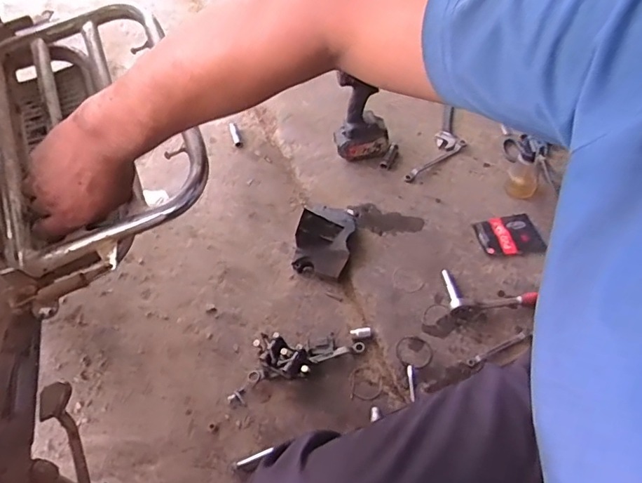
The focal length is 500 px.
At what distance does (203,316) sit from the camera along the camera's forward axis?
1.003 meters

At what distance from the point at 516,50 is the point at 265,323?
81.0 centimetres

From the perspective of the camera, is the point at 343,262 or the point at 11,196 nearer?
the point at 11,196

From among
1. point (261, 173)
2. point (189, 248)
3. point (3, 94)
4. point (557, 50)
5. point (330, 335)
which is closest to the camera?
point (557, 50)

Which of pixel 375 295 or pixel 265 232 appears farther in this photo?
pixel 265 232

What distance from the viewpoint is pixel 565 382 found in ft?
0.968

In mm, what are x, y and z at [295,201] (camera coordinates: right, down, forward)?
(-62, -98, 1199)

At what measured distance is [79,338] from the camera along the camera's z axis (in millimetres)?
981

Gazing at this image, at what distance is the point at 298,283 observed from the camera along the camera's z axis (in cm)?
105.7

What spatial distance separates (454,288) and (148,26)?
0.701m

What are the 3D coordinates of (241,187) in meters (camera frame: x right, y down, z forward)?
(-0.197, -0.132, 1.224)

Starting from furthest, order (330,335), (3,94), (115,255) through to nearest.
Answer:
(330,335), (3,94), (115,255)

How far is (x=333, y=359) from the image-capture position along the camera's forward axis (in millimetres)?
945

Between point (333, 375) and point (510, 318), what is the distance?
36.4 cm

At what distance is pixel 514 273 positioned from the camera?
1.041 meters

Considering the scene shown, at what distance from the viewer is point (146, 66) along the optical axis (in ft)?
1.311

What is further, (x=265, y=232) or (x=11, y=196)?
(x=265, y=232)

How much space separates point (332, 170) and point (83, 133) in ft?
2.664

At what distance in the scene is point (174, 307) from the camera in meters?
1.024

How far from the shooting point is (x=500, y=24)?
0.258 meters

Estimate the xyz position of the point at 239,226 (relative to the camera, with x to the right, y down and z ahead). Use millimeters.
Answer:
(-189, -35, 1149)

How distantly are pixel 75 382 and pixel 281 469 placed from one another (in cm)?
69.5

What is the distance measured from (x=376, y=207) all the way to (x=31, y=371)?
789 millimetres
